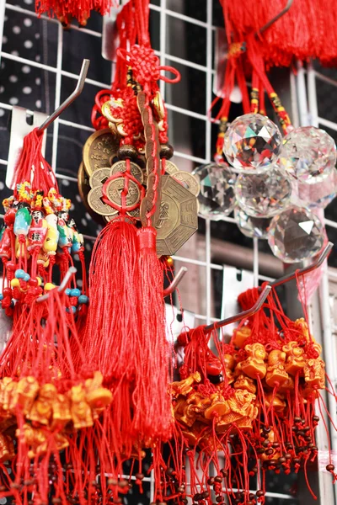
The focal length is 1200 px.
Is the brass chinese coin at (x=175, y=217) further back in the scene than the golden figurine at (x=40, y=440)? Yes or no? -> Yes.
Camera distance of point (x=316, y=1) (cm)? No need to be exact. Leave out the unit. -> 95
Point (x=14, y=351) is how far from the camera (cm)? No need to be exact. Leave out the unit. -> 73
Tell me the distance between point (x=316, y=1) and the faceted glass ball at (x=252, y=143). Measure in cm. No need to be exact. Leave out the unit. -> 20
